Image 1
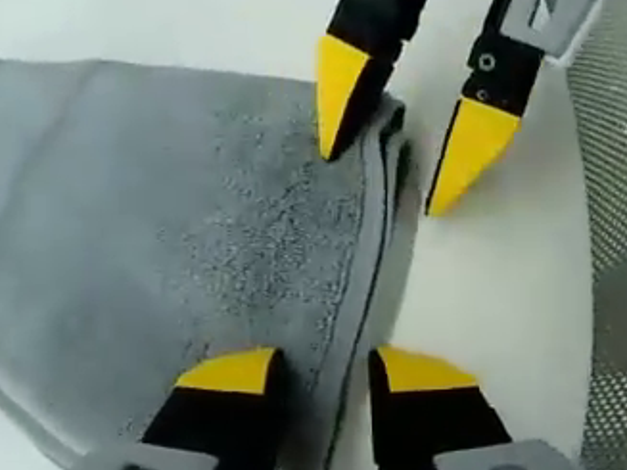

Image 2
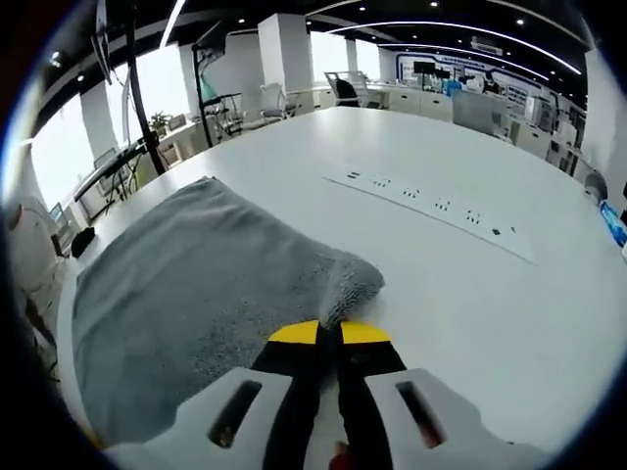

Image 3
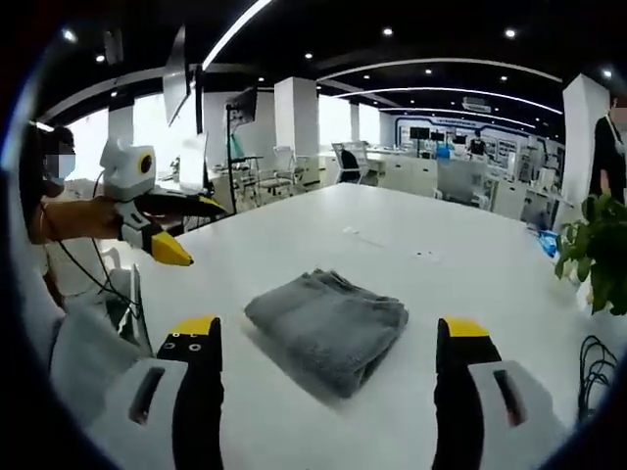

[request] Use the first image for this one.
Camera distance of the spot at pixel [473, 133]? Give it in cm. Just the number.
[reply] 12.2
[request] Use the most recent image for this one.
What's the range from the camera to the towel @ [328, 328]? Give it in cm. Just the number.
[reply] 25.6
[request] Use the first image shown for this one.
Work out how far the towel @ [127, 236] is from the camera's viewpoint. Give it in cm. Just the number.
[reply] 15.5
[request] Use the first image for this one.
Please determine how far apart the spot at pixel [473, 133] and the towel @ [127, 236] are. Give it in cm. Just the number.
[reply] 13.6
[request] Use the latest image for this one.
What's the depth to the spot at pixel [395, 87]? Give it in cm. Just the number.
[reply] 440.1
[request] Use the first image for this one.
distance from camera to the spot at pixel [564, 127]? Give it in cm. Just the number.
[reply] 16.2
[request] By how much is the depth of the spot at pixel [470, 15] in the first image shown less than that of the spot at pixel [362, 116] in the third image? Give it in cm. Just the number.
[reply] 549.2
